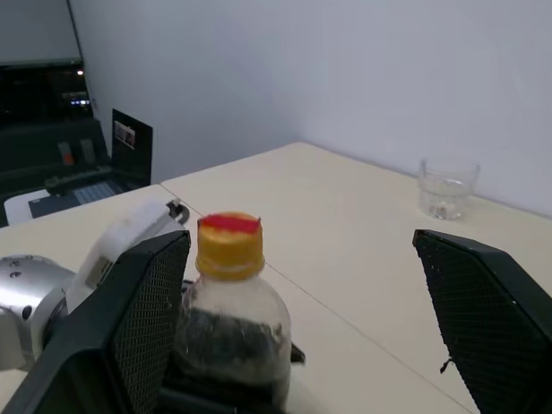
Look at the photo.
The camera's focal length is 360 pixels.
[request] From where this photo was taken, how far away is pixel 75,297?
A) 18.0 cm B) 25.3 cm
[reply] A) 18.0 cm
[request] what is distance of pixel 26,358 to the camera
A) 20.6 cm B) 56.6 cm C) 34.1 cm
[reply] A) 20.6 cm
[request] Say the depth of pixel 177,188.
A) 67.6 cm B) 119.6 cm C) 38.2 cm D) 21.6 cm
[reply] A) 67.6 cm
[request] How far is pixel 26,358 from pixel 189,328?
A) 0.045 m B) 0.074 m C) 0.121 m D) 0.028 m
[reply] C) 0.121 m
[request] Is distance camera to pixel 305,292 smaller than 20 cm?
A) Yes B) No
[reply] B) No
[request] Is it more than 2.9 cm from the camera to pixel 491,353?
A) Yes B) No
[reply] A) Yes
